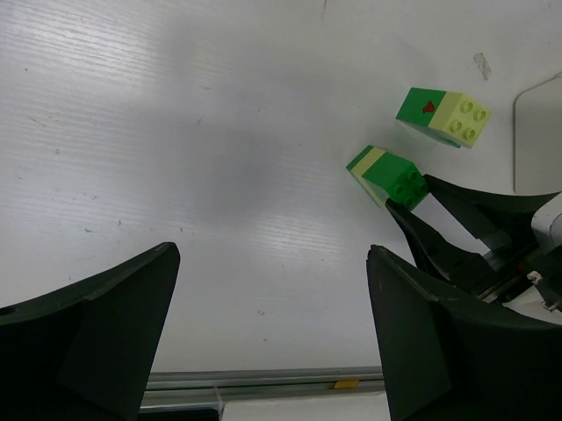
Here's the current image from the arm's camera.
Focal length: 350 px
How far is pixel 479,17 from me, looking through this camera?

31.4cm

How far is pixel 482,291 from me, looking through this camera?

18.8cm

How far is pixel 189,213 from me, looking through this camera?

30.8cm

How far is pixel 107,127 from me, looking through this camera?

26.3cm

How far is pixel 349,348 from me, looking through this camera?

43.9cm

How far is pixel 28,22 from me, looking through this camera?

22.6cm

